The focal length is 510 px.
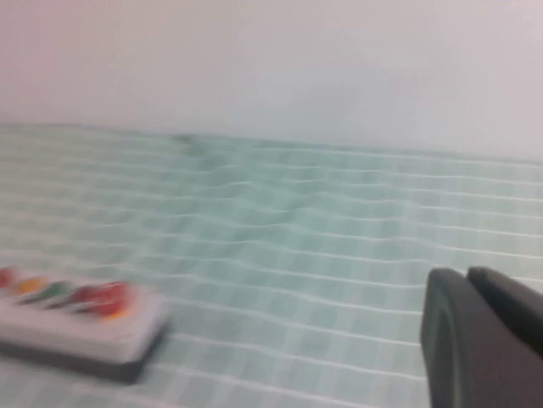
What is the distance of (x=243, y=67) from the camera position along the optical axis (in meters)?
0.83

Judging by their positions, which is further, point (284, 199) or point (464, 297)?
point (284, 199)

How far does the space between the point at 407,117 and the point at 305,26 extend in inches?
8.15

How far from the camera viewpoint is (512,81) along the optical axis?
0.71 meters

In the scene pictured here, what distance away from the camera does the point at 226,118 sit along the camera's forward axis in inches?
35.36

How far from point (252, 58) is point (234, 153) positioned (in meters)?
0.16

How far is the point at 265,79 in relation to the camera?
0.83 meters

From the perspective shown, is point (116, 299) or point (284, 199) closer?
point (116, 299)

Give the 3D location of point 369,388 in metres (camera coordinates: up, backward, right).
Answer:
(-0.169, -0.486, 0.099)

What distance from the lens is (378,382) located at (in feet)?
1.61

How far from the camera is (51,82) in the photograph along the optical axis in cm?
98.8

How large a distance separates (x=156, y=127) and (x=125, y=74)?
10.8 centimetres

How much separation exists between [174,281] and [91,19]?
0.51m

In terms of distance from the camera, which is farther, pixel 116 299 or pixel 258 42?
pixel 258 42

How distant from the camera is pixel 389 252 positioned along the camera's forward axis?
0.63 m

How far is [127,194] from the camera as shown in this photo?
0.80 metres

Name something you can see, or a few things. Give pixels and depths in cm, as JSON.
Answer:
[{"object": "box", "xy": [81, 326], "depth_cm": 49.3}]

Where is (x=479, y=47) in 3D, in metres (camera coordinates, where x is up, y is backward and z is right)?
(0.219, -0.696, 0.289)
